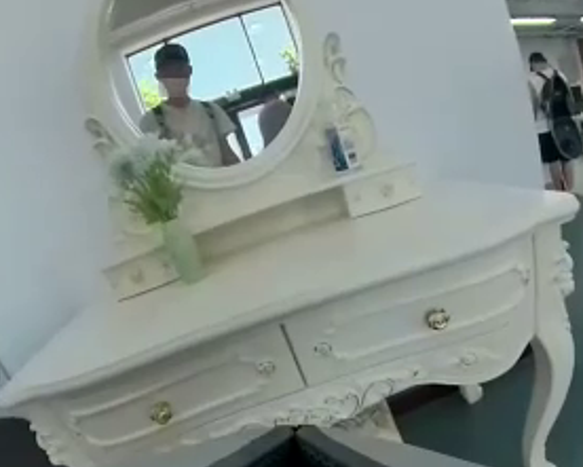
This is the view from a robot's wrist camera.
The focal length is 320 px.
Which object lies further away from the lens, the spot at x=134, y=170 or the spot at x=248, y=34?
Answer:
the spot at x=248, y=34
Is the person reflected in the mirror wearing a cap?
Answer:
Yes, a dark cap.
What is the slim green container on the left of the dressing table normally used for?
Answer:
It is normally used for holding flowers.
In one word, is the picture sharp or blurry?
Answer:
Blurry
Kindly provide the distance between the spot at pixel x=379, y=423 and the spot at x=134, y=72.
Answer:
0.916 m
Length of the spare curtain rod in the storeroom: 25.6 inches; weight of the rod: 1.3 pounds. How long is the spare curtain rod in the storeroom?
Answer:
25.6 inches
